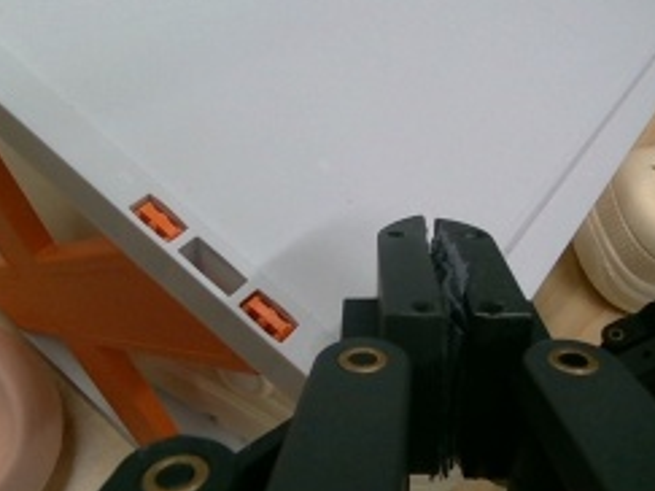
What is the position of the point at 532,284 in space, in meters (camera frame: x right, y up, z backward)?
(0.041, -0.008, -0.113)

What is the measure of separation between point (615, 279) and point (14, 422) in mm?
299

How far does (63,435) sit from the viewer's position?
0.243 metres

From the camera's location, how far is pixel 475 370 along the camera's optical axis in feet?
0.256

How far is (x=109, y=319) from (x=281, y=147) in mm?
68

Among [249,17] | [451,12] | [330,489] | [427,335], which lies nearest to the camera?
[330,489]

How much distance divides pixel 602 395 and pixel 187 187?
83 millimetres

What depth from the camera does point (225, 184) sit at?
4.63 inches

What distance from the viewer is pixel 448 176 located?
133 mm

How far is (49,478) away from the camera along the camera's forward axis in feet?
0.765

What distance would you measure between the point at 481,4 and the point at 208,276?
4.82 inches

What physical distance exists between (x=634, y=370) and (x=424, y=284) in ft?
0.489

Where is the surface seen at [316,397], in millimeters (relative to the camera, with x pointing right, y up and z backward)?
(-1, -17, -65)

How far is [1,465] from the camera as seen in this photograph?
20.1 centimetres

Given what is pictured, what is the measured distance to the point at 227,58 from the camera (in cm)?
13.6

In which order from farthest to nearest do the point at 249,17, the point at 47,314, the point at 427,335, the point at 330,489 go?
the point at 47,314, the point at 249,17, the point at 427,335, the point at 330,489

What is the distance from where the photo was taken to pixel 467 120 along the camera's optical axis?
14.5cm

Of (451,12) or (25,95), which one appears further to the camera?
(451,12)

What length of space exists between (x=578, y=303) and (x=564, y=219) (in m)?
0.232

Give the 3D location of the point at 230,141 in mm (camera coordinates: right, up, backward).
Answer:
(-20, 21, -124)

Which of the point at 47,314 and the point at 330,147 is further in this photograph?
the point at 47,314

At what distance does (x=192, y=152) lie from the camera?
0.120 meters

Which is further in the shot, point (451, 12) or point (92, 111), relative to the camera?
point (451, 12)
